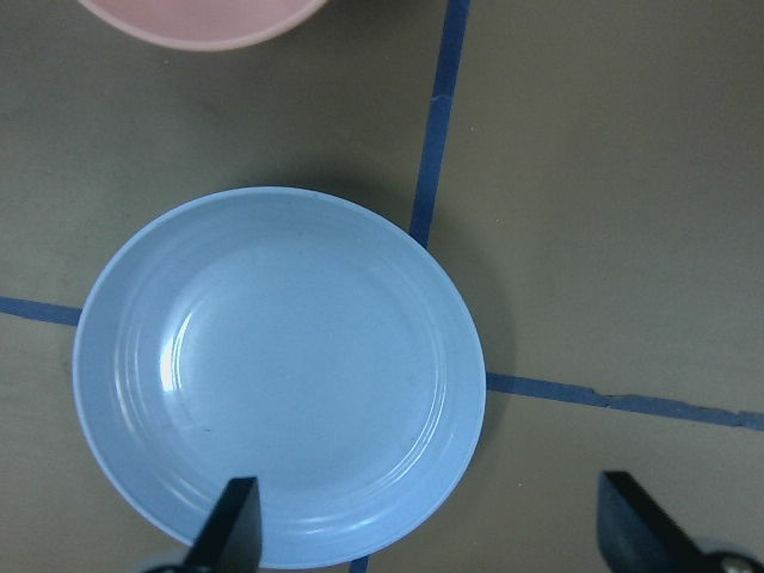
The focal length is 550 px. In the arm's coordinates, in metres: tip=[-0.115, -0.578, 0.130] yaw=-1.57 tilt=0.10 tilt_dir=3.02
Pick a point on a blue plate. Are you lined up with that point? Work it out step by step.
Blue plate: pixel (271, 334)
Where the gripper would land: (411, 356)
Offset right in the picture ≈ -0.071 m
Offset up in the picture ≈ 0.012 m
Picture right, in the arm's axes = (cos(yaw), sin(yaw)) = (cos(-1.57), sin(-1.57)) = (0.001, -1.000)
Picture up, in the arm's axes = (-sin(yaw), cos(yaw)) = (1.000, 0.001)
Move = offset right × picture right + offset up × picture up = -0.071 × (0.001, -1.000) + 0.012 × (1.000, 0.001) = (0.012, 0.071) m
New position = tip + move = (-0.115, -0.578) + (0.012, 0.071) = (-0.103, -0.507) m
Distance to move = √(0.012² + 0.071²) = 0.072 m
Lined up (within 0.02 m)? 0.072 ≥ 0.02, so no
